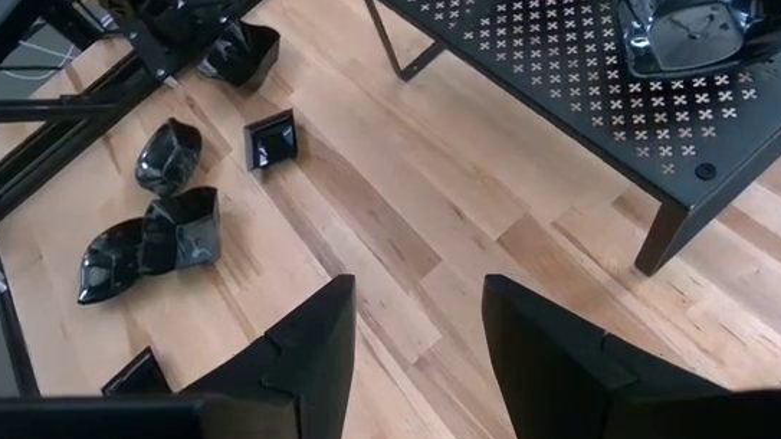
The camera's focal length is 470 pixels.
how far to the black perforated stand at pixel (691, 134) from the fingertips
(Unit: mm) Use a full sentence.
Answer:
The distance from the fingertips to the black perforated stand at pixel (691, 134) is 230 millimetres.
